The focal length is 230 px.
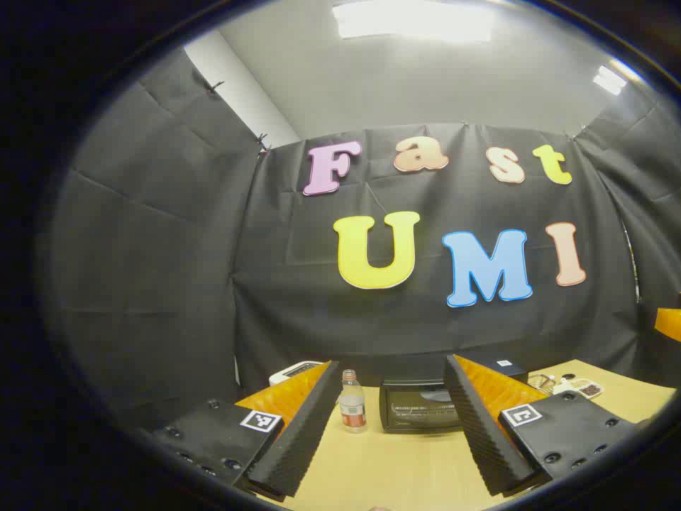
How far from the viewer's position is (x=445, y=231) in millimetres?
830

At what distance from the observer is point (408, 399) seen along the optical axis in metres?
0.41

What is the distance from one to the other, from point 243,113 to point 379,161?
131.6cm

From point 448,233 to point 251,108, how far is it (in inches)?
76.20

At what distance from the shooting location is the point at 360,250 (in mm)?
908

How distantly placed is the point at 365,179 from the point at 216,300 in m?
0.91

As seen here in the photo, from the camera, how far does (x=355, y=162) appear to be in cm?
109.7

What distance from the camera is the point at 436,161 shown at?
94.9 cm

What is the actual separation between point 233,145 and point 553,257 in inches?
69.23

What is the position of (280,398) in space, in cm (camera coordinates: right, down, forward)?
(-3.6, 8.2, 9.3)

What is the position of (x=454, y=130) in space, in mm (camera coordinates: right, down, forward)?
(605, -832, 993)

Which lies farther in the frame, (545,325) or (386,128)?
(386,128)

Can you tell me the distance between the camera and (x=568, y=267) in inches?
23.26

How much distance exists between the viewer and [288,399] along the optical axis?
0.09 meters

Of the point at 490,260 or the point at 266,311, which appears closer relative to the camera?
the point at 490,260

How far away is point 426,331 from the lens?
0.75 metres

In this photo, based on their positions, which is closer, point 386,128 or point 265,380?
point 265,380
